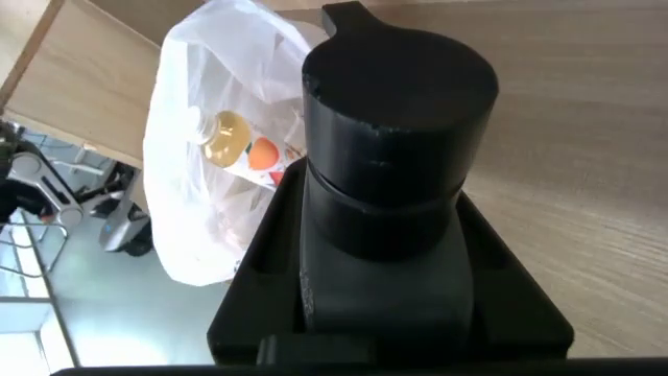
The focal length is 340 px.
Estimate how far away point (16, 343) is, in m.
2.24
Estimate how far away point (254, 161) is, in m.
0.41
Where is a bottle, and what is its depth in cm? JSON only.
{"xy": [256, 157], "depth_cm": 40.4}
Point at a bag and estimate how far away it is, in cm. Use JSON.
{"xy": [235, 50], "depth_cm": 41.2}
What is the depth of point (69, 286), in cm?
233.3
